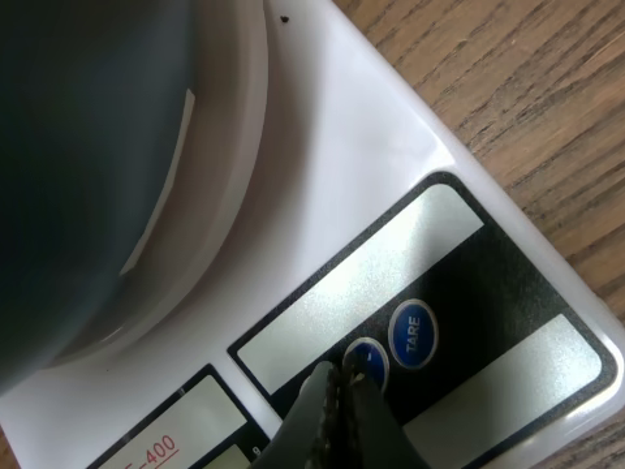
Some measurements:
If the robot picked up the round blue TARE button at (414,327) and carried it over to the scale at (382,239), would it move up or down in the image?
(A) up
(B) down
A
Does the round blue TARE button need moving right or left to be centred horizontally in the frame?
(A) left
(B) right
A
